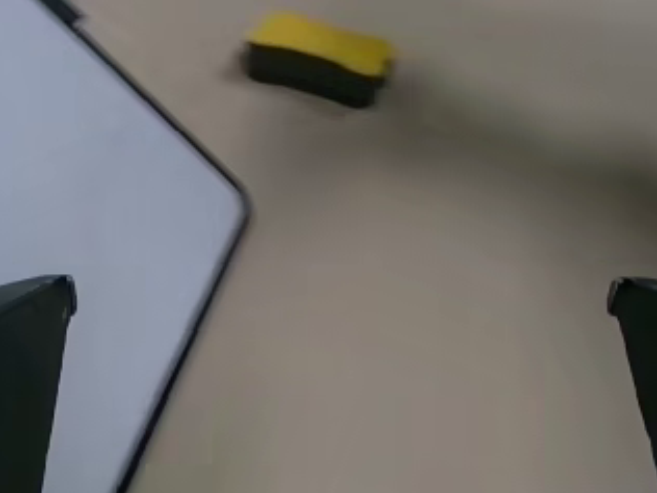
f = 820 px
At what distance from the camera does the eraser at pixel (321, 59) appear in mm? A rough figure will do.
That's 376mm.
At what distance from the camera does the point at (57, 234) appear in mm? A rough figure will do.
That's 237mm.
At what distance from the camera does the point at (483, 173) appear in mm? A rough figure will do.
That's 358mm.
